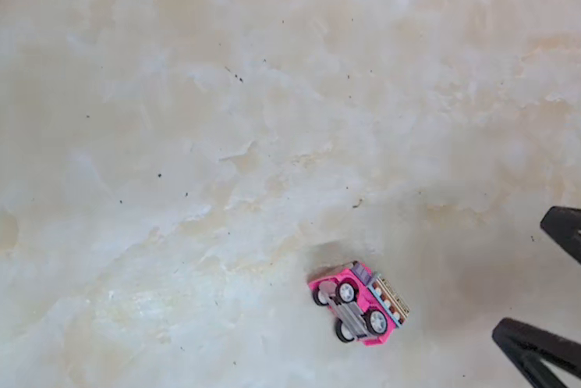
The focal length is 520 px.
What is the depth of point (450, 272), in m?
0.346
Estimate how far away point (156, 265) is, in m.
0.289
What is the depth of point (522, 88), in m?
0.407
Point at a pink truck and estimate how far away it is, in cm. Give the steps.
Location: (357, 295)
Edges: (335, 319), (389, 285)
Size in pixels = √((389 - 335)² + (319 - 285)²) = 64 px
True size ≈ 3.6 cm
Distance from the camera = focal length · true size / size in pixels = 520 · 3.6 / 64 = 29.2 cm
